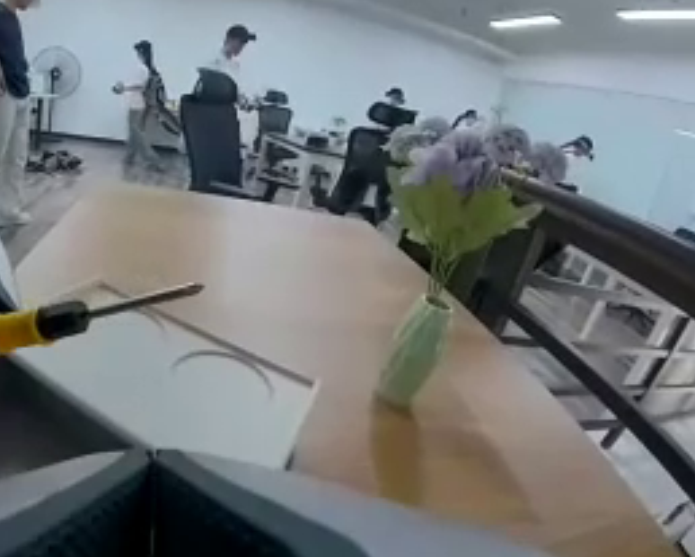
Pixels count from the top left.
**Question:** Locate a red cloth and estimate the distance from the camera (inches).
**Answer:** I don't see the red cloth anywhere in the frame.

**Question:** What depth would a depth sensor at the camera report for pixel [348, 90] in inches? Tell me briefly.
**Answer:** I'd estimate 224.7in.

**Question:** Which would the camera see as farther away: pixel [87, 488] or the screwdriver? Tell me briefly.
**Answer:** The screwdriver is the farther one.

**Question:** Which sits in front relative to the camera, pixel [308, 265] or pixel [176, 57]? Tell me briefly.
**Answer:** pixel [308, 265]

